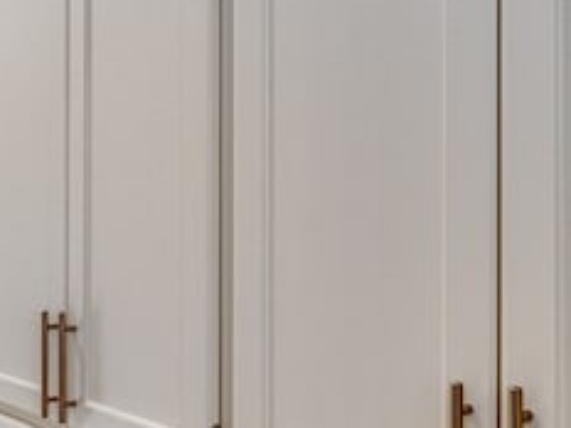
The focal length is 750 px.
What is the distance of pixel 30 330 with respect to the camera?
1.23 metres

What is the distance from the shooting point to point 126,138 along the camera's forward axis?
1.05 metres

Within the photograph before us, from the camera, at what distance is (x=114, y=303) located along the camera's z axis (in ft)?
3.52

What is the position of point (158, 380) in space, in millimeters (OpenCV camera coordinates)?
(-177, 229, 1011)

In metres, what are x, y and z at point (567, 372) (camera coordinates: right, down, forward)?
(0.23, 0.14, 0.67)

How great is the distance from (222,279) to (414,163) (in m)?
0.30

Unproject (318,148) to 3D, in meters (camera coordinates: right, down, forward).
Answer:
(0.03, -0.07, 0.84)

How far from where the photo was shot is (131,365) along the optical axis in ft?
3.45

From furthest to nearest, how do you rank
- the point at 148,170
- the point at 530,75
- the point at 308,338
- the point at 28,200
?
1. the point at 28,200
2. the point at 148,170
3. the point at 308,338
4. the point at 530,75

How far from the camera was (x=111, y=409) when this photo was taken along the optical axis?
1.08m

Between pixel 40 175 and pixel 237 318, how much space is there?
0.50 m

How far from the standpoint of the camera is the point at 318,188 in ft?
2.74

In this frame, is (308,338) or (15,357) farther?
(15,357)

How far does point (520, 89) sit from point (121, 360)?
664 millimetres

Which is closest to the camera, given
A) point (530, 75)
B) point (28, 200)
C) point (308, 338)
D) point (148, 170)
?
point (530, 75)

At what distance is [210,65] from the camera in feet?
3.08

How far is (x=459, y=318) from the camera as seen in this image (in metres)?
0.72

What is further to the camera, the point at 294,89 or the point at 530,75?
the point at 294,89

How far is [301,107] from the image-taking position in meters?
0.85

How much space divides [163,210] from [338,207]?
0.29 metres

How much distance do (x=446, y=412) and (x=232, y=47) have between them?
0.49 meters

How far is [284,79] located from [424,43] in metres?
0.18
